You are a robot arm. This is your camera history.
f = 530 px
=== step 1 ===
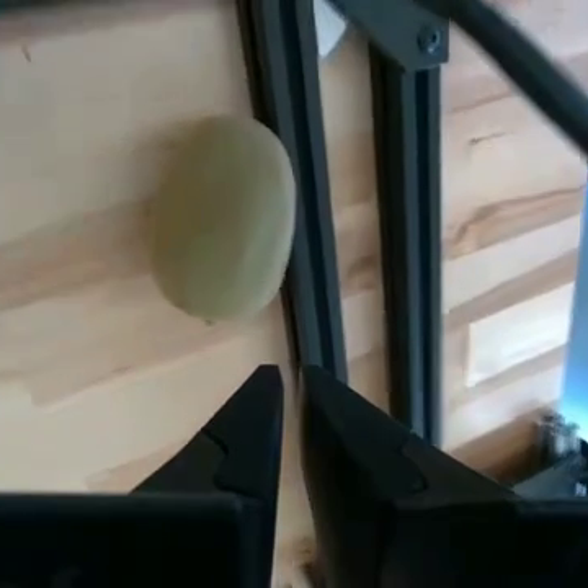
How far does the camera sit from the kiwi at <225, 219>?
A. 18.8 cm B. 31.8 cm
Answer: A. 18.8 cm
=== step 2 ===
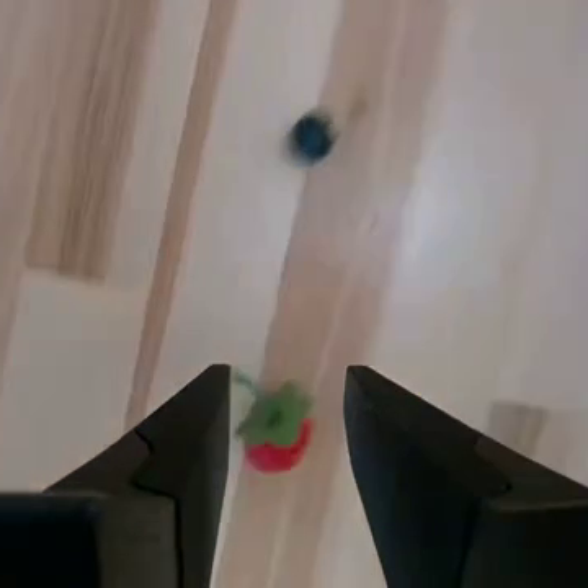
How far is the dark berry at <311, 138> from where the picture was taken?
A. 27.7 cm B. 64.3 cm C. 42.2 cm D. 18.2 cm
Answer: D. 18.2 cm
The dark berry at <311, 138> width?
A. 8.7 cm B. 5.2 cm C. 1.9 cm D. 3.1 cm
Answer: C. 1.9 cm
